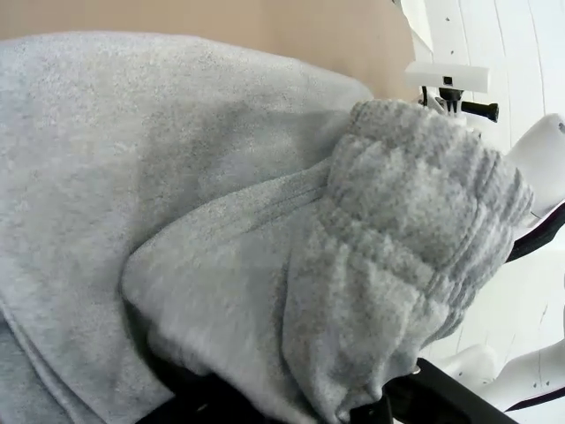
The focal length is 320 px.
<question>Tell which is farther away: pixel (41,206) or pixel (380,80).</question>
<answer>Pixel (380,80)</answer>
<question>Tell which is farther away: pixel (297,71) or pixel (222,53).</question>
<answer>Pixel (297,71)</answer>
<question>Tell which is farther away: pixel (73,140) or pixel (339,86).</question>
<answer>Pixel (339,86)</answer>
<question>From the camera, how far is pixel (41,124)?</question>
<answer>76 mm</answer>
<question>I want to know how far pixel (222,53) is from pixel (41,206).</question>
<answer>106 mm</answer>
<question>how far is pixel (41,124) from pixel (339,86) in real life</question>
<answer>222 mm</answer>
